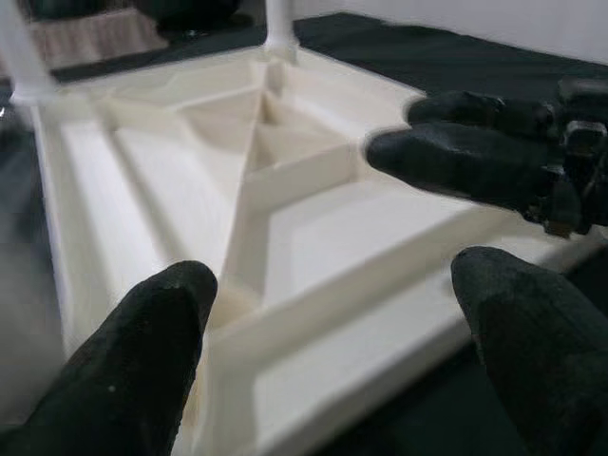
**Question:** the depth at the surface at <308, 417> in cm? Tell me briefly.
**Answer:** Looks like 16.3 cm.

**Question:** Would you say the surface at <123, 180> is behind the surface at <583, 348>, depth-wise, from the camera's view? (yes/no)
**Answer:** yes

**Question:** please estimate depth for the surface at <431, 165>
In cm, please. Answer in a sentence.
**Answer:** It's about 13.0 cm away.

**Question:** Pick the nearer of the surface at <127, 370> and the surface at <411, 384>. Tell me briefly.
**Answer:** The surface at <127, 370>, I think.

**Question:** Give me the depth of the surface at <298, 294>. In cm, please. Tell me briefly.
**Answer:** About 19.7 cm from the camera.

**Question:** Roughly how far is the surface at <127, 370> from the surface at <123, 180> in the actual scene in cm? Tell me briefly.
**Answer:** 28.2 cm or so.

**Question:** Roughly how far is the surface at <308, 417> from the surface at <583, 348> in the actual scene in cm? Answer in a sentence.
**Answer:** It comes to 12.7 cm.

